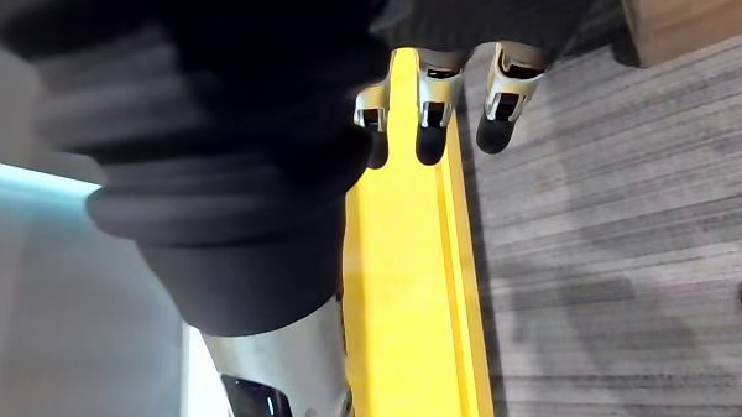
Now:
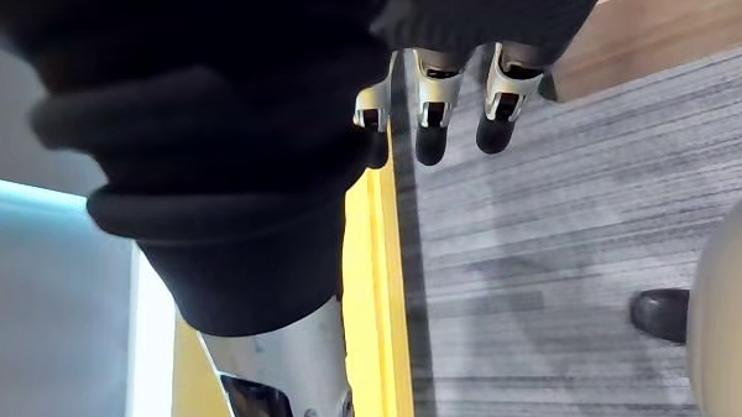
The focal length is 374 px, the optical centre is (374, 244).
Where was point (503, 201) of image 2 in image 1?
[579, 180]
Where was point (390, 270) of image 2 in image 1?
[458, 256]
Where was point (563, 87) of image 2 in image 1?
[648, 48]
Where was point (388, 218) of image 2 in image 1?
[454, 201]
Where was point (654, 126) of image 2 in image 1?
out of view
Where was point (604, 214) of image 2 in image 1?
[703, 189]
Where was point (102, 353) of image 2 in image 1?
[157, 350]
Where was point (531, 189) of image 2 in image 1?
[612, 166]
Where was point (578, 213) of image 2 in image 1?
[671, 189]
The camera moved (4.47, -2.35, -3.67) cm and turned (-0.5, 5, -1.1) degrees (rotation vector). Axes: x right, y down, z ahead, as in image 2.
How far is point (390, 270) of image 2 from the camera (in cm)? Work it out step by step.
Match in image 1: (458, 256)
Lens distortion: small
Corrected for the turn = (458, 256) rotated by (0.5, -5, 1.1) degrees = (424, 254)
Disparity in x = 424 - 390 = 34 px
Pixels from centre = 424 - 374 = 50 px
Depth = (focal length × move right - pixels from centre × move ahead) / disparity = (374 × 4.47 - 50 × (-3.67)) / 34 = (1671.78 - (-183.5)) / 34 = 1855.28 / 34 = 54.6 cm
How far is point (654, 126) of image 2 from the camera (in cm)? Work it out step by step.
Match in image 1: out of view, so can't triangulate
Estimated depth ≈ 53.6 cm
